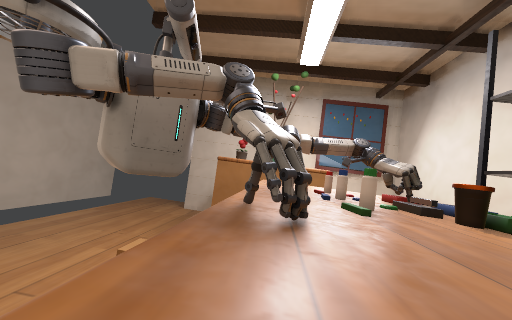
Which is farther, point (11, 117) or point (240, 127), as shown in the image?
point (11, 117)

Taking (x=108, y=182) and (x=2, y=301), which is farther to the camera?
(x=108, y=182)

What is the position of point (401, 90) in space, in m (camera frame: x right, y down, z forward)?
(2.738, -1.308, 4.114)

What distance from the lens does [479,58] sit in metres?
2.569

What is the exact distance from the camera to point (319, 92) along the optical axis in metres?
4.247

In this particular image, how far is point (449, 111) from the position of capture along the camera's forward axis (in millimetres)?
2926

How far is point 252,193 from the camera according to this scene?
35.2cm

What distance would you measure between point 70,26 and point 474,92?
368.4 cm

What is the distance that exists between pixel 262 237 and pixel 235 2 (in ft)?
9.749

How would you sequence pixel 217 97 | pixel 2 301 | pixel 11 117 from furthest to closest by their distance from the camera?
pixel 11 117
pixel 2 301
pixel 217 97

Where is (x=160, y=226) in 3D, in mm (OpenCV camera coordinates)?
(-1312, 914, 3005)

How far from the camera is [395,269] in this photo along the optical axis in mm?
153

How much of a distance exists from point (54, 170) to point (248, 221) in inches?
175.69

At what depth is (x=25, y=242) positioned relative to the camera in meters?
2.006

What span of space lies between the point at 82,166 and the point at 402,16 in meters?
5.195

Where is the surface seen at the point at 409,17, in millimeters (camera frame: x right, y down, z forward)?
(1663, -1544, 2369)

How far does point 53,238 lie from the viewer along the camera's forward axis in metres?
2.170

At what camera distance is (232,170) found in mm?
2650

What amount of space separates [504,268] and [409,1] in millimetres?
2899

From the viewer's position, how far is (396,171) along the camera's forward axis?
0.656m

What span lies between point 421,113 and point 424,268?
4.280m

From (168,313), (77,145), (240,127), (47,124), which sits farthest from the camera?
(77,145)

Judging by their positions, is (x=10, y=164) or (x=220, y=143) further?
(x=220, y=143)
